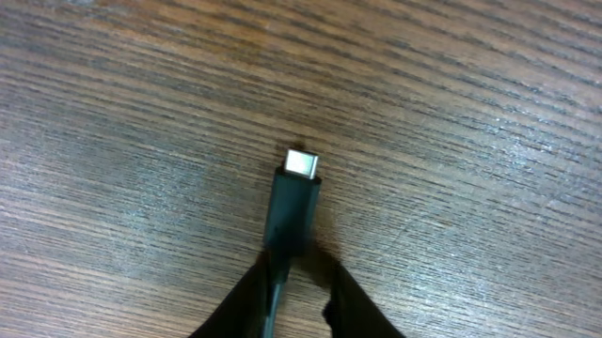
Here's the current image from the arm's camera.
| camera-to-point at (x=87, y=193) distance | 86 millimetres. |
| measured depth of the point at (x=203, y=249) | 92 millimetres. |
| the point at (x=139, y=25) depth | 69 millimetres. |
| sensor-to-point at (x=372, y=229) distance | 88 millimetres. |
